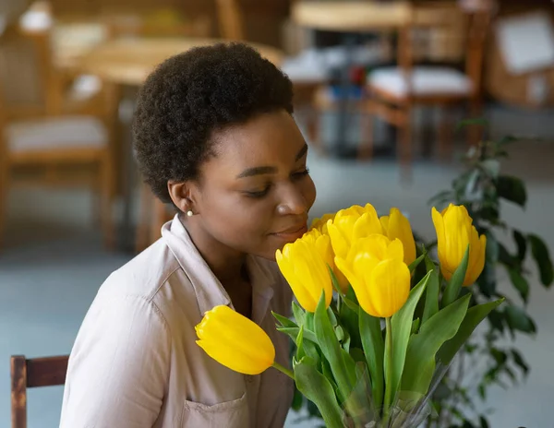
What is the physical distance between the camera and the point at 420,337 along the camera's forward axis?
0.77 m

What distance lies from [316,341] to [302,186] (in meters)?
0.23

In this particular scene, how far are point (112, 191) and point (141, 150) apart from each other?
9.25ft

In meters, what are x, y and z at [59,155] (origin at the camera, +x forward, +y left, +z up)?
(3.60, 0.95, 0.26)

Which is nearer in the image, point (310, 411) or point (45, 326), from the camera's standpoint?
point (310, 411)

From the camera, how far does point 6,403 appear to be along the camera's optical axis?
95.7 inches

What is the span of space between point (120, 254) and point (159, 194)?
8.60 feet

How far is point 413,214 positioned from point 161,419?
10.2ft

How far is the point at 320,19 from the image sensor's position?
464 centimetres

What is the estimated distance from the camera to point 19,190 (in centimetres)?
454

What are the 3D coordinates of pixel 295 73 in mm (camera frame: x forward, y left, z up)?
(4805, -110, 818)

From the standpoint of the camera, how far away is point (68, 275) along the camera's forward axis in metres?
3.41

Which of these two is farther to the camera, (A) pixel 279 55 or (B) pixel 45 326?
(A) pixel 279 55

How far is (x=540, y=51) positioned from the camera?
19.2 feet

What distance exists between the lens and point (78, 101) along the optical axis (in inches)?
160

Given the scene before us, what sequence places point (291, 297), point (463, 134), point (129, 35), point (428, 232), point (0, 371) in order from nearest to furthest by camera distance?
point (291, 297)
point (0, 371)
point (428, 232)
point (129, 35)
point (463, 134)

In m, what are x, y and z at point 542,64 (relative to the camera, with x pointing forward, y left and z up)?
(5.79, -1.86, 1.05)

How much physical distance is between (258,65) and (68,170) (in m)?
3.76

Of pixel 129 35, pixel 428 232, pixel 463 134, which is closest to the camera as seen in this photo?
pixel 428 232

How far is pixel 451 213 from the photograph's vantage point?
0.80 metres

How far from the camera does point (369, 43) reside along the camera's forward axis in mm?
6027

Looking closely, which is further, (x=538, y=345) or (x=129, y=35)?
(x=129, y=35)

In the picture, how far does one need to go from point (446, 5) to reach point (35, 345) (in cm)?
393
